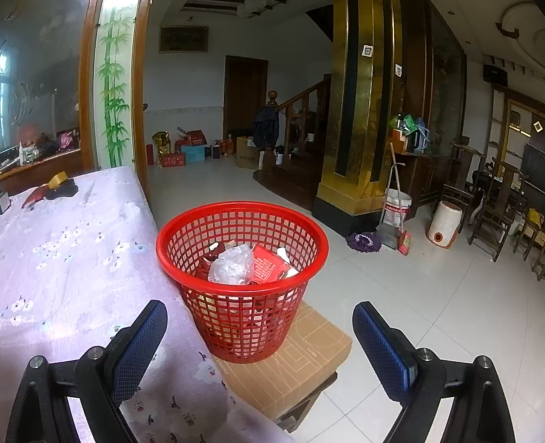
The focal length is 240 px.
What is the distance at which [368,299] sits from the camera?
52.09 inches

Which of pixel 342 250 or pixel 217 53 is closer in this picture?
pixel 342 250

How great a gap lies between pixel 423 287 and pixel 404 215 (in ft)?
2.664

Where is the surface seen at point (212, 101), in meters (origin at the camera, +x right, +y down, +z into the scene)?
(-1.135, -2.378, 4.197)

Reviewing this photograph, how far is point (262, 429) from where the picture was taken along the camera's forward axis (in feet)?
0.428

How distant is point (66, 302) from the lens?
0.585 feet

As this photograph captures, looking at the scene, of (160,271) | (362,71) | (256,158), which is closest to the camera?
(160,271)

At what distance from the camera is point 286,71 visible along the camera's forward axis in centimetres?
455.2

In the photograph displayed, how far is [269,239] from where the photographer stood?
0.382 metres

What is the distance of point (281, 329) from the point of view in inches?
11.31

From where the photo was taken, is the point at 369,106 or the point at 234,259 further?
the point at 369,106

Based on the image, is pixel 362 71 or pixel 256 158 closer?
pixel 362 71

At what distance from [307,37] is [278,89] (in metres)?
1.560

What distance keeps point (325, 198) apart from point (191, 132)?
3.160 meters

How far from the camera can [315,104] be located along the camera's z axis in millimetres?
3274

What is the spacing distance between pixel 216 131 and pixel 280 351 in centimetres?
475.2

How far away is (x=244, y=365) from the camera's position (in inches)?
11.75

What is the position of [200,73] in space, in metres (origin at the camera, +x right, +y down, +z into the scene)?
(-1.329, -2.843, 3.795)

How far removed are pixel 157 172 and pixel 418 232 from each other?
12.242 ft

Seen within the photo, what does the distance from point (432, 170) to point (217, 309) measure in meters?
3.490

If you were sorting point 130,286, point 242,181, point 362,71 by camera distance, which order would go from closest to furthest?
point 130,286 < point 362,71 < point 242,181

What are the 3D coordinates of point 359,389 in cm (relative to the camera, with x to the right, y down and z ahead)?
(38.4, 70.4, 78.5)

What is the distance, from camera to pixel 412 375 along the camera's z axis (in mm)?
55
